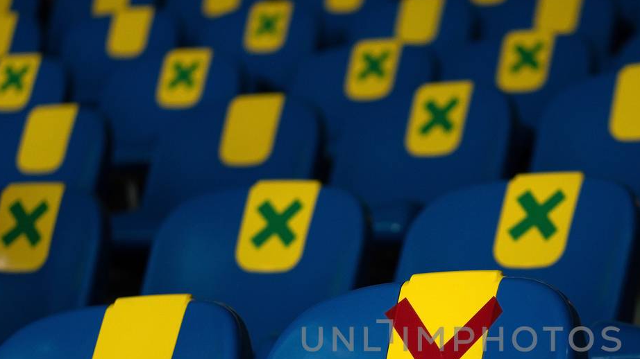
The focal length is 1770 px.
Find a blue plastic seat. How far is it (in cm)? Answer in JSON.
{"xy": [262, 251], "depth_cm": 308.1}
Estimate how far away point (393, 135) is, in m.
3.81
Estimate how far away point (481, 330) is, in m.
2.24
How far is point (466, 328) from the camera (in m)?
2.25
